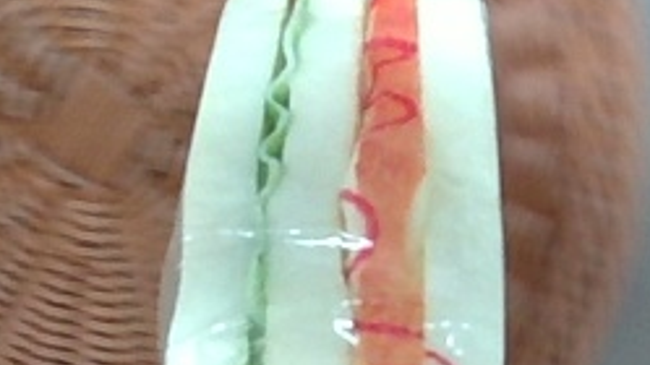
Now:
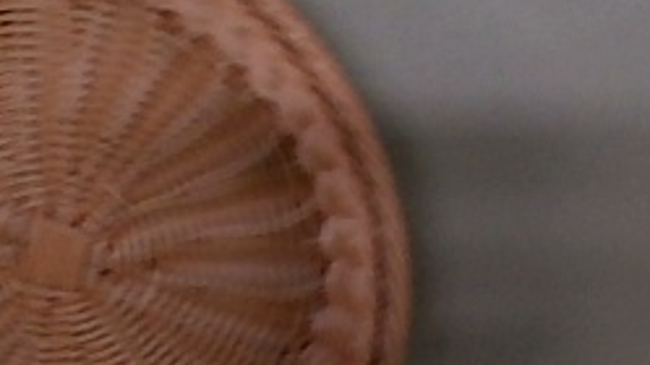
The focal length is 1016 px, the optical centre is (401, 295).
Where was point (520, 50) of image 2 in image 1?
out of view
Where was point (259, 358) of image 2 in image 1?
hidden
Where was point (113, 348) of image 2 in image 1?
[126, 277]
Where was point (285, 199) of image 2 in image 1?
hidden
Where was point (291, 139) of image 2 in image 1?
hidden
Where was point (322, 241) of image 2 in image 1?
hidden
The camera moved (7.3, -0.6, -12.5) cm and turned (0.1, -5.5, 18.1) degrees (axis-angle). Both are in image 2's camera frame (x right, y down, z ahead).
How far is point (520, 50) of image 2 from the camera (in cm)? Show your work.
Same point in image 1: out of view, so can't triangulate
Depth ≈ 40.7 cm
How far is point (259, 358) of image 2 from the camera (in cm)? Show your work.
Same point in image 1: hidden, so can't triangulate
Depth ≈ 43.7 cm
